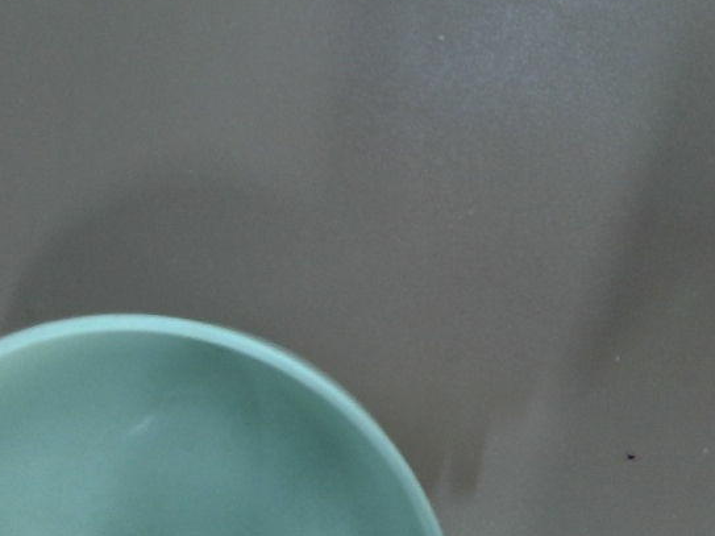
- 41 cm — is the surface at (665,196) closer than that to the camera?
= Yes.
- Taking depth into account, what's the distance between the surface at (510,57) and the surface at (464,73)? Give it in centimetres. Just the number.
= 1.4
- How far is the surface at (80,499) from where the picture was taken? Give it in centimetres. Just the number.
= 18.0
